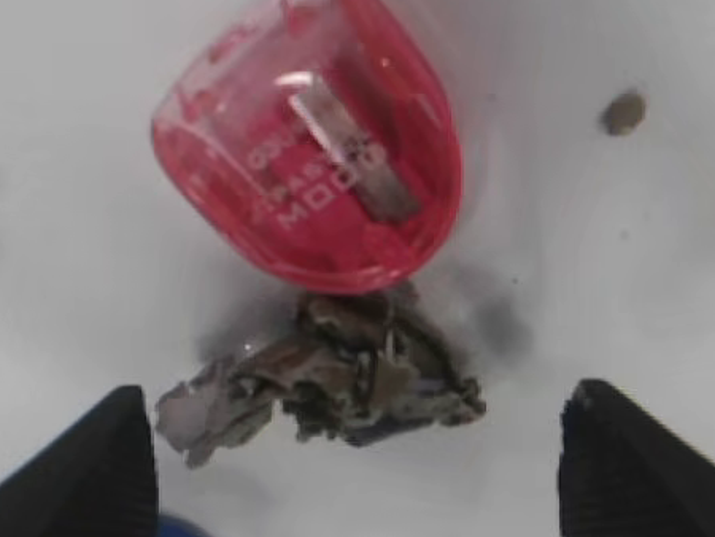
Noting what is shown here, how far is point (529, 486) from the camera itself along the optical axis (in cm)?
15.1

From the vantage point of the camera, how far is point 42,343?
13.9 cm

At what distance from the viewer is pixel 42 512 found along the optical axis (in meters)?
0.083

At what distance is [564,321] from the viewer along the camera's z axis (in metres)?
0.134

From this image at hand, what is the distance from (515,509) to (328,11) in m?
0.103

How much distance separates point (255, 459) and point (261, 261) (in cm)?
5.5

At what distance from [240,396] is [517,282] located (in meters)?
0.049

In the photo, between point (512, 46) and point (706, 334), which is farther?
point (706, 334)

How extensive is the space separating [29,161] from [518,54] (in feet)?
0.253

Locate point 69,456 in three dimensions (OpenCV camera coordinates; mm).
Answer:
(-34, 22, 94)

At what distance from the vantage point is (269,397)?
12.1cm

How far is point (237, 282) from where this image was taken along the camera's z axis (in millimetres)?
132

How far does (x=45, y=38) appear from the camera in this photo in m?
0.114

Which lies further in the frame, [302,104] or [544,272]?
[544,272]

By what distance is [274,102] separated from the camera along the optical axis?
3.97 inches

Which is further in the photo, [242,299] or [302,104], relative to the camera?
[242,299]

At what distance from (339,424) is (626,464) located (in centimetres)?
4.6

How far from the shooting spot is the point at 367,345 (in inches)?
4.65

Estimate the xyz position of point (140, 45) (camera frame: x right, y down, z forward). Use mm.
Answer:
(-32, -33, 114)

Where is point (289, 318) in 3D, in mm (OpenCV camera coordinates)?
(-12, 9, 134)
